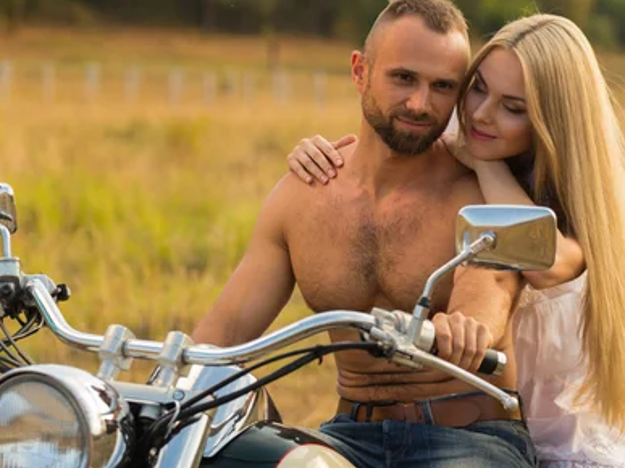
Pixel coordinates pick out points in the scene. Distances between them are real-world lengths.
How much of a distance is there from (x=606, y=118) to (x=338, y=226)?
0.64 metres

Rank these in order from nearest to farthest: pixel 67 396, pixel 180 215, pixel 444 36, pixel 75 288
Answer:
pixel 67 396 < pixel 444 36 < pixel 75 288 < pixel 180 215

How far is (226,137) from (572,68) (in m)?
34.7

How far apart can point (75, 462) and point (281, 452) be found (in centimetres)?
75

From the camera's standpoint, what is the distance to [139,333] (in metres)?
17.9

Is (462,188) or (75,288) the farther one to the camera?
(75,288)

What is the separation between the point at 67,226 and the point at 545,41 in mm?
16831

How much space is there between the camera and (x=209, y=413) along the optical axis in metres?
5.48

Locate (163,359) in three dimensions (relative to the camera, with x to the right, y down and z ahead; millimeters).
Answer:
(-241, 203, 5445)

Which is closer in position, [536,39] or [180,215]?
[536,39]

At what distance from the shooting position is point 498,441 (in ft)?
22.5

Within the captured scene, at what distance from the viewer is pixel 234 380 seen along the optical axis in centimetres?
554

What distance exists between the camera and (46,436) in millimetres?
5081

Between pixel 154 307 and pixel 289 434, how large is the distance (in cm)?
1299

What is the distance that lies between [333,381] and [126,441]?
38.8ft

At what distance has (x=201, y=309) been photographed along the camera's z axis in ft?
62.3

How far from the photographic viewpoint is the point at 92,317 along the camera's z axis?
60.2 feet

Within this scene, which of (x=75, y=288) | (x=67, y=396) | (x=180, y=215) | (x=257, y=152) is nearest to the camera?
(x=67, y=396)

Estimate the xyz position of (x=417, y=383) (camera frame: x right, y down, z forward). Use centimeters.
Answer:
(22, 31, 706)

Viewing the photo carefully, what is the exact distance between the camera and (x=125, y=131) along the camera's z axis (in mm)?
44322

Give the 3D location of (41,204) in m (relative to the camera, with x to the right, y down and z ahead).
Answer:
(-1.96, -0.22, 24.28)

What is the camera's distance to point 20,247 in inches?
872

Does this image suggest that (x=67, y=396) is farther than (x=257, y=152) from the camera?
No
